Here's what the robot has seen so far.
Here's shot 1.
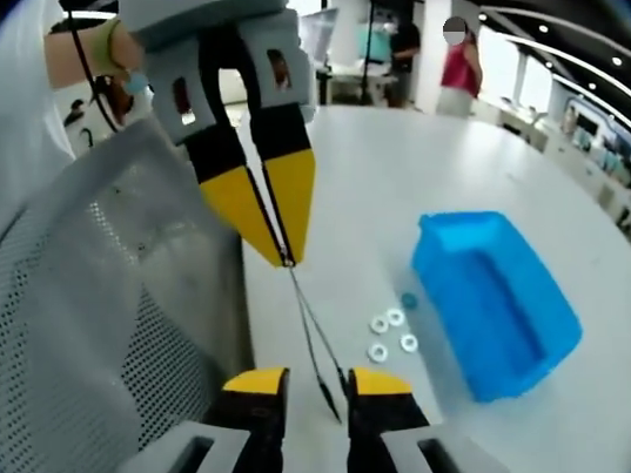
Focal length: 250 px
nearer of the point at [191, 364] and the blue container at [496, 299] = point at [191, 364]
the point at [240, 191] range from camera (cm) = 10
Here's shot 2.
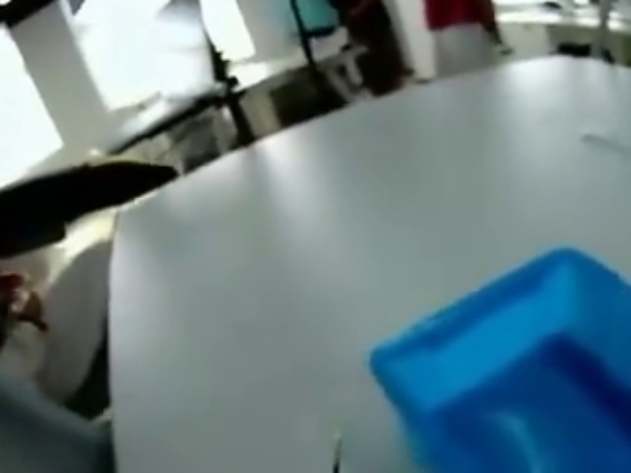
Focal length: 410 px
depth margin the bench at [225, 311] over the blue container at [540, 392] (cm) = 14
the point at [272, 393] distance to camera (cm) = 23
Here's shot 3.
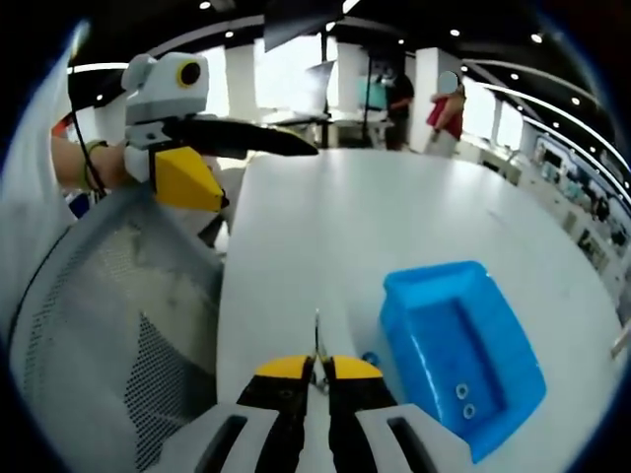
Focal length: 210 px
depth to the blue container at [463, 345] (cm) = 16
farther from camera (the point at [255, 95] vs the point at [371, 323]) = point at [255, 95]
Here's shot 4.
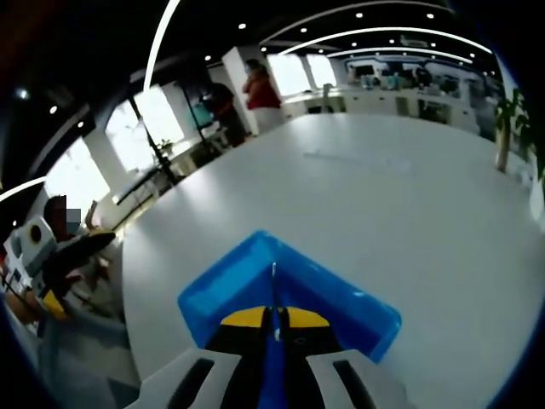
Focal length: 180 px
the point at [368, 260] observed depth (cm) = 18
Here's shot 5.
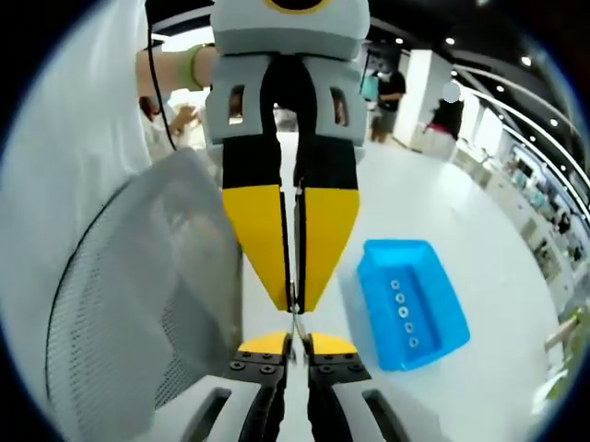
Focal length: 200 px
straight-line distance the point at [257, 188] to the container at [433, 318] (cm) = 29
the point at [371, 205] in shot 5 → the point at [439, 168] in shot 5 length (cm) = 64
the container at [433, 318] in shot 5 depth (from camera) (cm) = 21
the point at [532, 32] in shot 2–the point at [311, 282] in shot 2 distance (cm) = 298
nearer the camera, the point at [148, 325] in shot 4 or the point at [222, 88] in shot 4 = point at [148, 325] in shot 4
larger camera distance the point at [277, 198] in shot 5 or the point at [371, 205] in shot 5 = point at [371, 205] in shot 5
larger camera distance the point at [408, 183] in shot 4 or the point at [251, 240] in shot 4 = point at [408, 183] in shot 4
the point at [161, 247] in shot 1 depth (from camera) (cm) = 18
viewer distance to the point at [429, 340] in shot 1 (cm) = 17
